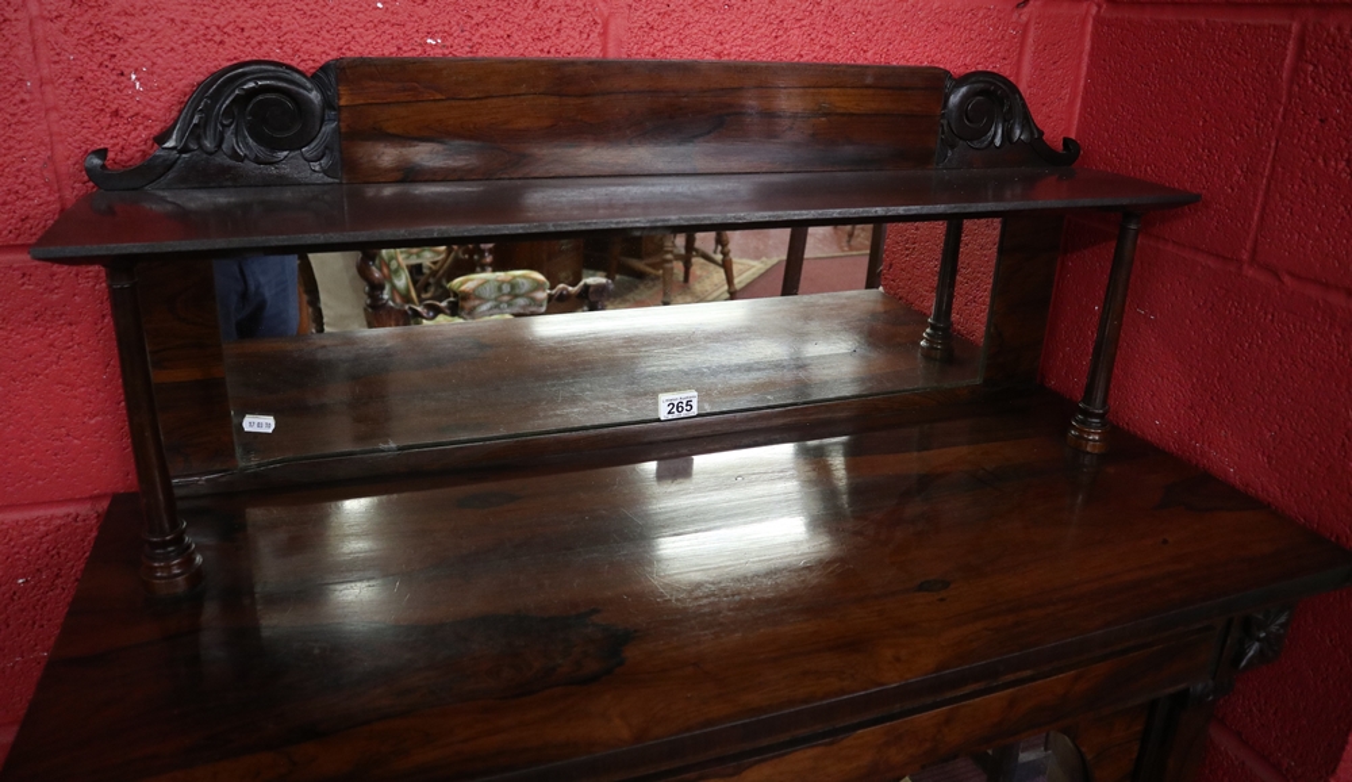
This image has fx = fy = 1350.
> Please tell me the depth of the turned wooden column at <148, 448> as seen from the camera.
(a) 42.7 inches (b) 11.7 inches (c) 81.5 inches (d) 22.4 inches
a
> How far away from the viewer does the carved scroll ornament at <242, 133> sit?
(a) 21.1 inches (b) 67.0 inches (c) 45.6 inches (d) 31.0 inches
c
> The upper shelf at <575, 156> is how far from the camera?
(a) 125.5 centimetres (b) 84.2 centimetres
a
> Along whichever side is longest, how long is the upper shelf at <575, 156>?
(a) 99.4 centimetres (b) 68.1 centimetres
a
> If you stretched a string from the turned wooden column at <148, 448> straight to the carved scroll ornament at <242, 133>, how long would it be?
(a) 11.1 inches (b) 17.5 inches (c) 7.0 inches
a
